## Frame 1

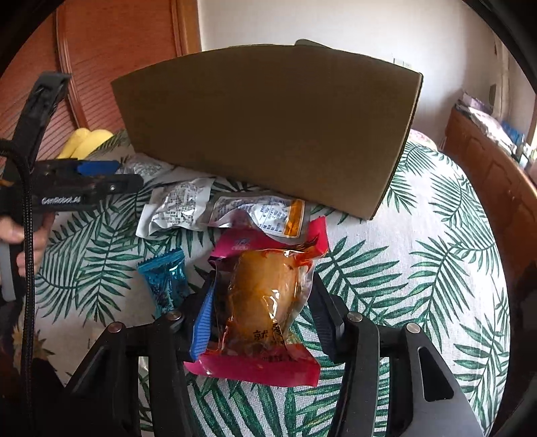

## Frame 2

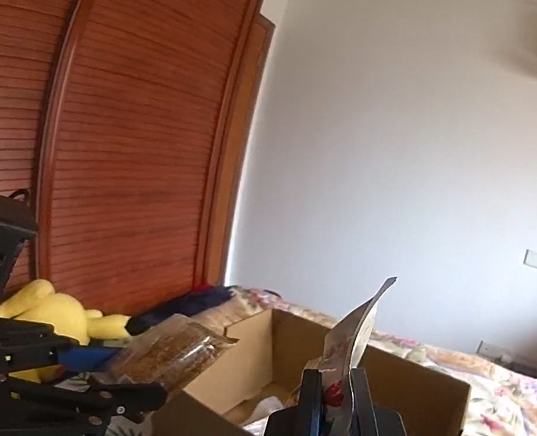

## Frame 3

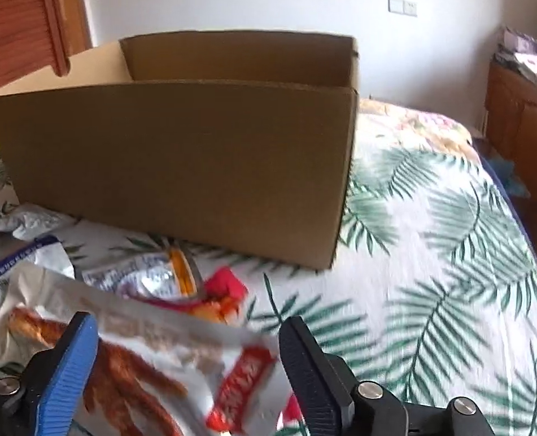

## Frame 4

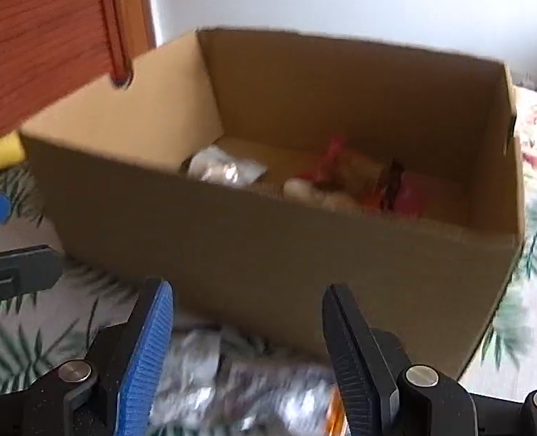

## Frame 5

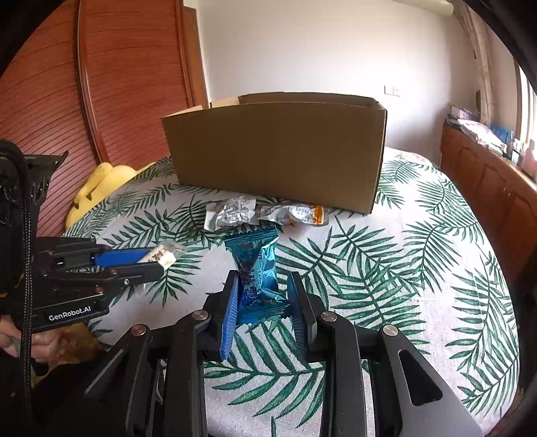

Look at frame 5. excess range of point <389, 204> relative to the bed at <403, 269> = 7.9 cm.
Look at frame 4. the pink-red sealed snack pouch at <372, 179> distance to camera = 37.7 cm.
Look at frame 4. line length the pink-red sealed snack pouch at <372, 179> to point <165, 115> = 19.8 cm.
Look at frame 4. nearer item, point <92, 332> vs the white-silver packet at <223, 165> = Point <92, 332>.
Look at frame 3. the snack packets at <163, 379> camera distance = 12.2 cm.
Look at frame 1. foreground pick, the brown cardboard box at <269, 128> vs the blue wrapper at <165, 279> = The blue wrapper.
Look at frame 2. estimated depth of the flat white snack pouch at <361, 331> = 12.1 cm.
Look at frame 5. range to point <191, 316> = 7.6 cm.
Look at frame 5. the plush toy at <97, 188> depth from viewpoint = 57.0 cm.
